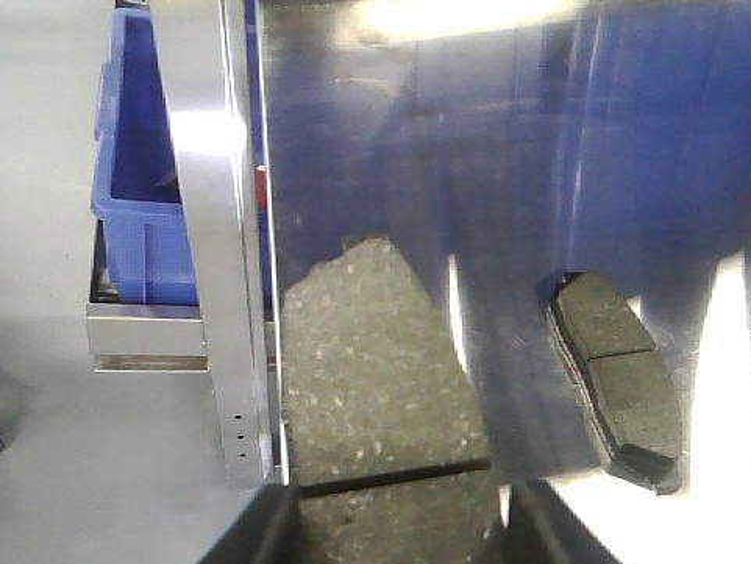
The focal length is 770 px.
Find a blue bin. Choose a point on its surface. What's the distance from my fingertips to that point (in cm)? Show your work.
Where the fingertips would meet: pixel (407, 532), depth ≈ 12.0 cm
Blue bin: pixel (166, 272), depth ≈ 85.4 cm
Forward = object depth - fingertip depth = 85.4 - 12.0 = 73.4 cm
Right of the fingertips ≈ -26.5 cm
Down from the fingertips ≈ -10.5 cm
Total distance = √(forward² + right² + down²) = √(73.4² + (-26.5)² + (-10.5)²) = 78.7 cm
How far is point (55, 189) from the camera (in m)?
1.361
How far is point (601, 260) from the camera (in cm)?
38.7
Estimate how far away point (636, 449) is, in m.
0.313
